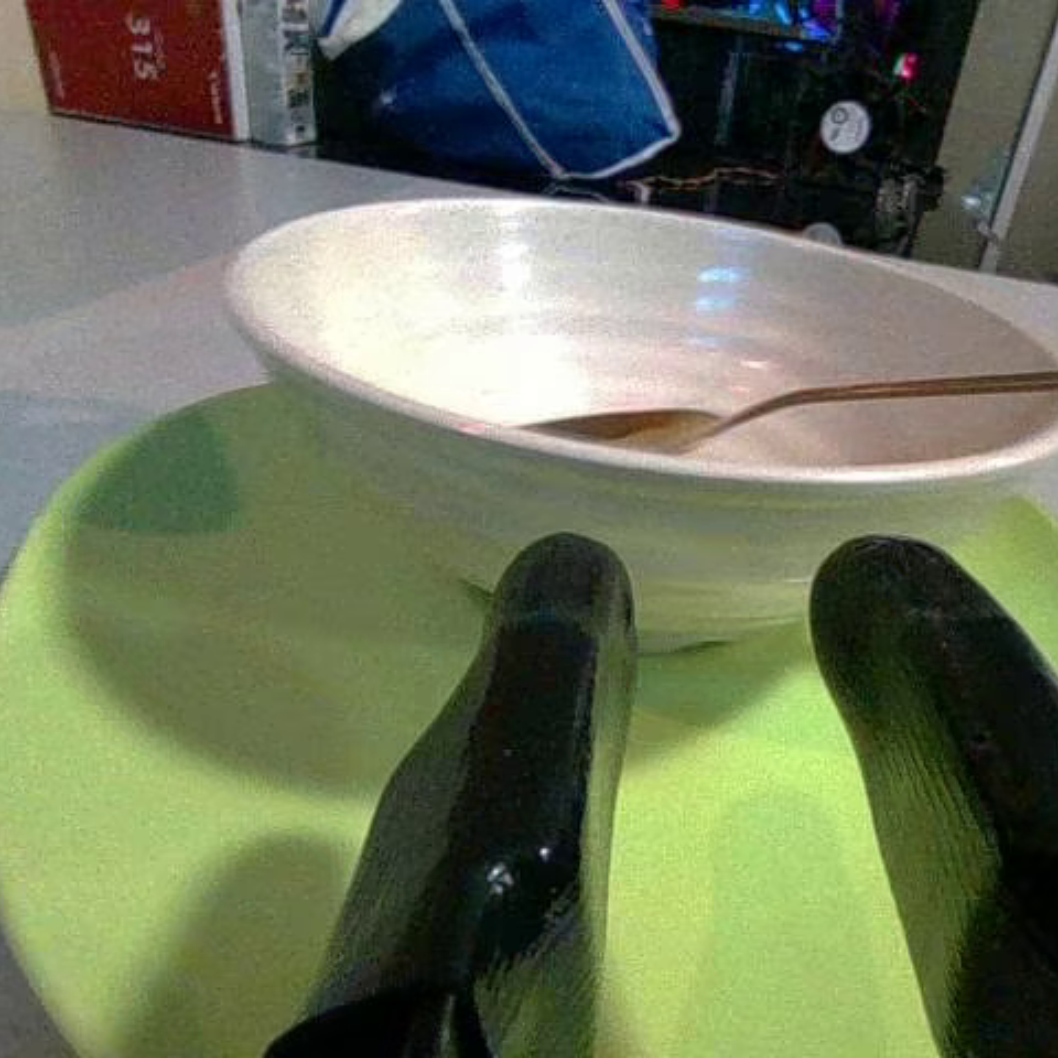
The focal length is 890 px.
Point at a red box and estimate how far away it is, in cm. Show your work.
Location: (159, 65)
Edges: (42, 69), (243, 69)
Size in pixels = 243 - 42 = 201 px
Real size ≈ 15.6 cm
Depth = focal length × real size / size in pixels = 890 × 15.6 / 201 = 69.1 cm
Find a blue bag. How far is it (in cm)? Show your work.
Location: (525, 87)
Edges: (353, 89), (664, 89)
Size in pixels = 664 - 353 = 311 px
Real size ≈ 24.7 cm
Depth = focal length × real size / size in pixels = 890 × 24.7 / 311 = 70.7 cm
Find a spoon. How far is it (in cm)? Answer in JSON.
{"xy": [673, 430], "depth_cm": 21.5}
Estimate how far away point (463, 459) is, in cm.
11.2
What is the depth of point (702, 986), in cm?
10.9
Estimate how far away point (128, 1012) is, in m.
0.097
